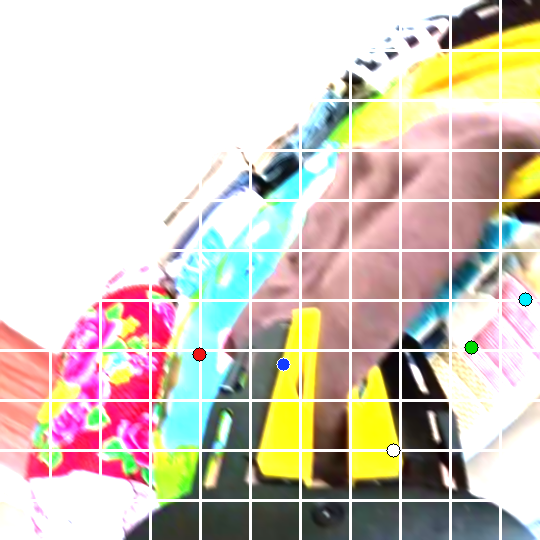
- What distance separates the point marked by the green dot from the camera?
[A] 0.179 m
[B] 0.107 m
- A
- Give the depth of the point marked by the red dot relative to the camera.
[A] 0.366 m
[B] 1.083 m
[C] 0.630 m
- C
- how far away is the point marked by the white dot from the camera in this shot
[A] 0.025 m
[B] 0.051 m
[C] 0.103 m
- B
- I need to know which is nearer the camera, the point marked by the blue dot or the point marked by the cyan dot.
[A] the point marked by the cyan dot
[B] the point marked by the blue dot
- B
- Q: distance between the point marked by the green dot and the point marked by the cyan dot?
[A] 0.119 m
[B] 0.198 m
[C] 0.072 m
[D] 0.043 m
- C
